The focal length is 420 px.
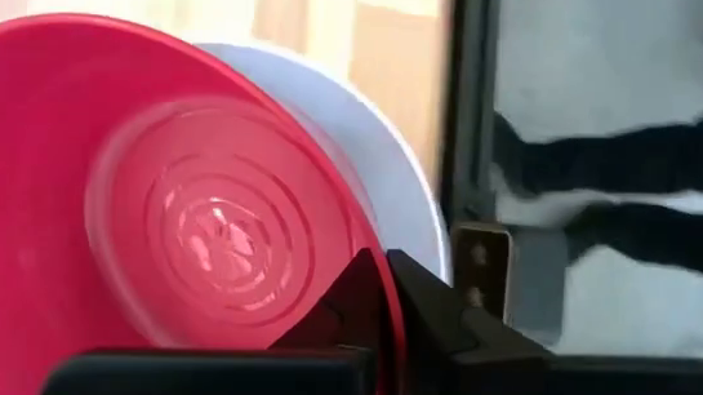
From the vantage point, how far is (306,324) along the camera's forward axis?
0.07 meters

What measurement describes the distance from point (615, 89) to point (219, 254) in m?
1.29

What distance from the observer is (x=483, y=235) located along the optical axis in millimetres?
191

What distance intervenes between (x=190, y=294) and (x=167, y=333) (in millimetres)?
17

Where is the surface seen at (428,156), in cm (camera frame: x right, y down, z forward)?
(3.9, -2.1, 21.5)

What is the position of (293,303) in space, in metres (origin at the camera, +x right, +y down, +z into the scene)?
(-0.019, 0.035, 0.137)

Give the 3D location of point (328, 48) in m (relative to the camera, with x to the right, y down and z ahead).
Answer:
(-0.012, -0.074, 0.206)

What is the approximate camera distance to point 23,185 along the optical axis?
12.1 cm

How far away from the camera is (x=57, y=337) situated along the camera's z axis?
12.8 centimetres

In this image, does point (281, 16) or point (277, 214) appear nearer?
point (277, 214)

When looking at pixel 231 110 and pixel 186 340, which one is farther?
pixel 186 340

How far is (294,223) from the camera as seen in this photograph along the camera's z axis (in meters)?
0.13

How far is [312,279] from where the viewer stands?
0.13m

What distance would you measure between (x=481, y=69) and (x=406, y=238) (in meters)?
0.11

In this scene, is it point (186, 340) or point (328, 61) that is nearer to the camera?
point (186, 340)

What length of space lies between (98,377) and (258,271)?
0.10 m

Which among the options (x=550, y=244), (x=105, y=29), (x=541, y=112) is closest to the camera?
(x=105, y=29)

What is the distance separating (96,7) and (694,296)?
1.39 meters

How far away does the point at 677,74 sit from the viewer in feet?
3.88

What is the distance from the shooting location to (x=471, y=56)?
0.22 meters

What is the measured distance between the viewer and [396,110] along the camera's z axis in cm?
21.3

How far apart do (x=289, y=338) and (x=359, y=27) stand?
0.18 m

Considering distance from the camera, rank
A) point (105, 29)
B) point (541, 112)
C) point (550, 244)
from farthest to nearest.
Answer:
point (541, 112)
point (550, 244)
point (105, 29)
